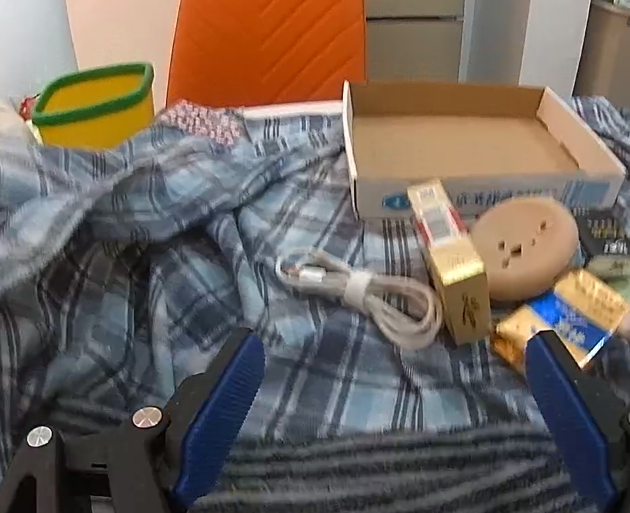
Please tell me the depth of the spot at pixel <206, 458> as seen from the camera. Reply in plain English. Close to 74 mm.
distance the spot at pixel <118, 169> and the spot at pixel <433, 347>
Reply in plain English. Just about 262 mm.
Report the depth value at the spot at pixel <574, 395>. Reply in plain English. About 73 mm from the camera.
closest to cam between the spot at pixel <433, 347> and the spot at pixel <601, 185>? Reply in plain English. Should be the spot at pixel <433, 347>.
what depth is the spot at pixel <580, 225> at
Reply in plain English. The spot at pixel <580, 225> sits about 257 mm away.
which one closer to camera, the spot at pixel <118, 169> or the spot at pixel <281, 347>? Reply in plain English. the spot at pixel <281, 347>
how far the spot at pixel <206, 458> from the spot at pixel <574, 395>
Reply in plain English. That's roughly 78 mm.
